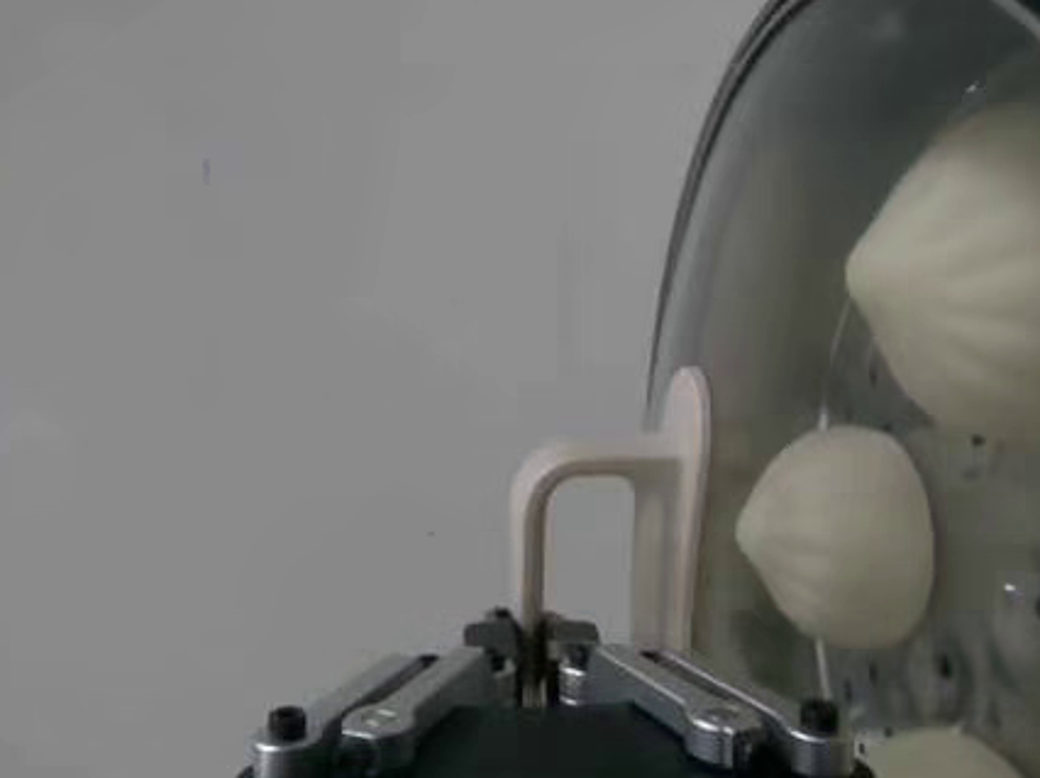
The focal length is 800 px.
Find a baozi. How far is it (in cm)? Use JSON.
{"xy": [833, 532], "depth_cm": 25.5}
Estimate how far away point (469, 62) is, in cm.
47.3
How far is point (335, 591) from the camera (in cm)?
53.6
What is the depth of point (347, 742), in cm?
15.5
